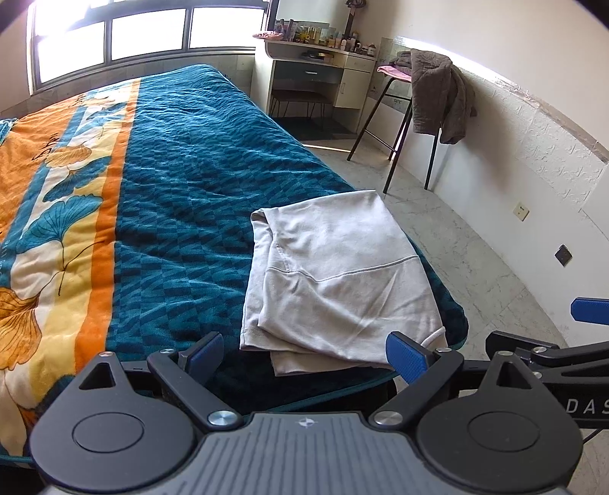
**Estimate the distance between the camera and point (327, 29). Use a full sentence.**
From where the picture was taken, point (327, 29) is about 1.788 m away.

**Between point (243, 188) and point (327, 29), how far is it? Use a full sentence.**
The straight-line distance between point (327, 29) and point (243, 188) is 2.323 m.

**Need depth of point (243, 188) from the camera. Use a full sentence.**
By my estimate, point (243, 188) is 0.482 m from the camera.

